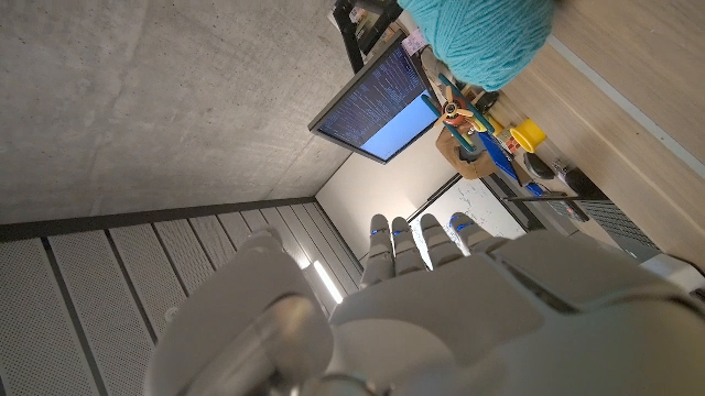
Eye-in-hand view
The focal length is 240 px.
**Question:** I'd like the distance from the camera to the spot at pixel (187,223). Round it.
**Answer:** Somewhere near 157 cm.

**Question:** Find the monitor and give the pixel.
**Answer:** (375,101)

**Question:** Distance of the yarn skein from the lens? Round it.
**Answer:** Somewhere near 24 cm.

